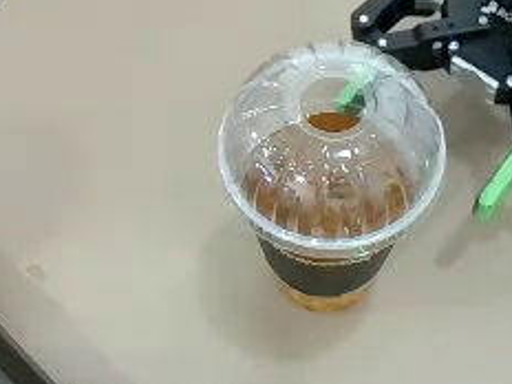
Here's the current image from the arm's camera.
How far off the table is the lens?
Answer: Roughly 43.6 cm
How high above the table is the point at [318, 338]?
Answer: Roughly 0.0 cm
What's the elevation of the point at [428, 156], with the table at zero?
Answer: Roughly 15.8 cm
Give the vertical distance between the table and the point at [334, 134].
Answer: Roughly 17.1 cm
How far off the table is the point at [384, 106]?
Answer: Roughly 17.4 cm
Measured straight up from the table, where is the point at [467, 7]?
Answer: Roughly 8.3 cm
